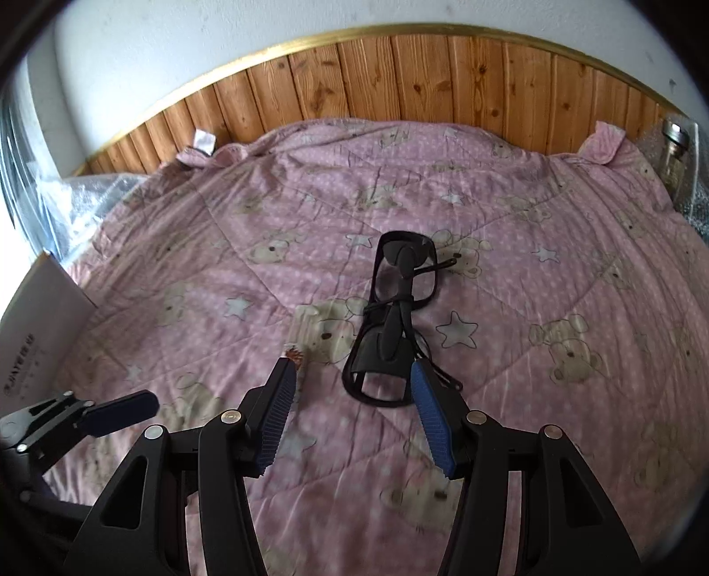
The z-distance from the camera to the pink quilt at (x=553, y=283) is 0.187 m.
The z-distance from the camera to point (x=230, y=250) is 0.290 m.
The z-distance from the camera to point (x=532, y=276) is 0.197 m.
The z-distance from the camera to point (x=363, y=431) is 0.145 m.
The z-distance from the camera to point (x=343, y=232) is 0.272 m.
